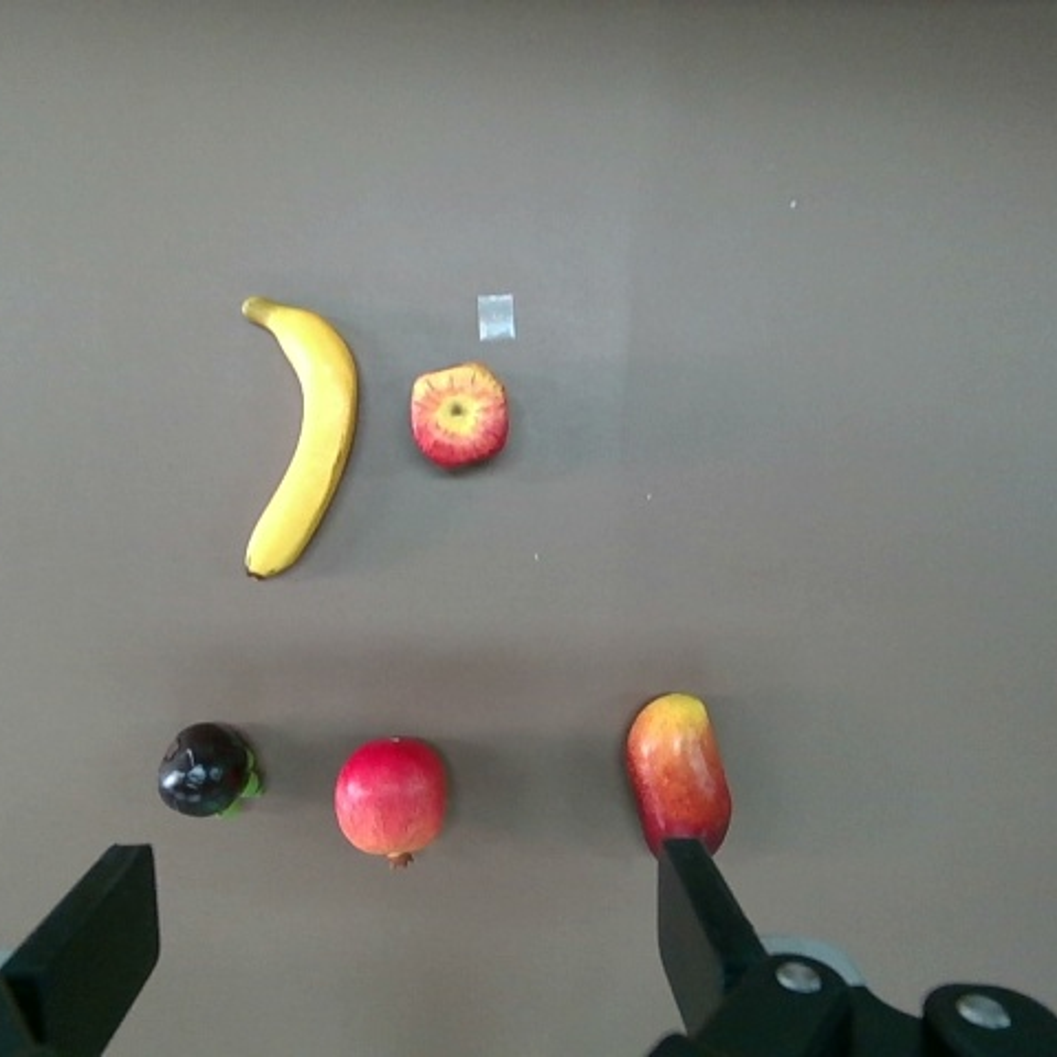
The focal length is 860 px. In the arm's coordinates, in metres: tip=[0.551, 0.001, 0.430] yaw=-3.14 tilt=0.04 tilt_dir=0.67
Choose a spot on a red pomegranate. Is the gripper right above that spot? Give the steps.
Red pomegranate: at (388, 793)
Going straight down, the gripper lands at: (474, 554)
Gap right in the picture ≈ -0.056 m
Gap up in the picture ≈ -0.146 m
Picture right, in the arm's axes = (cos(yaw), sin(yaw)) = (cos(-3.14), sin(-3.14)) = (-1.000, -0.002)
Picture up, in the arm's axes = (-sin(yaw), cos(yaw)) = (0.002, -1.000)
Move = gap right · picture right + gap up · picture up = -0.056 · (-1.000, -0.002) + (-0.146) · (0.002, -1.000) = (0.056, 0.146) m
Target = tip + move = (0.551, 0.001) + (0.056, 0.146) = (0.607, 0.147) m
Distance to move = √(0.056² + 0.146²) = 0.156 m
Lined up (within 0.02 m)? 0.156 ≥ 0.02, so no
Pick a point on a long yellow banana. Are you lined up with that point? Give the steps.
Long yellow banana: at (320, 357)
Going straight down, the gripper lands at: (474, 554)
Gap right in the picture ≈ -0.099 m
Gap up in the picture ≈ 0.135 m
Picture right, in the arm's axes = (cos(yaw), sin(yaw)) = (cos(-3.14), sin(-3.14)) = (-1.000, -0.002)
Picture up, in the arm's axes = (-sin(yaw), cos(yaw)) = (0.002, -1.000)
Move = gap right · picture right + gap up · picture up = -0.099 · (-1.000, -0.002) + 0.135 · (0.002, -1.000) = (0.099, -0.135) m
Target = tip + move = (0.551, 0.001) + (0.099, -0.135) = (0.650, -0.134) m
Distance to move = √(0.099² + (-0.135)²) = 0.167 m
Lined up (within 0.02 m)? 0.167 ≥ 0.02, so no
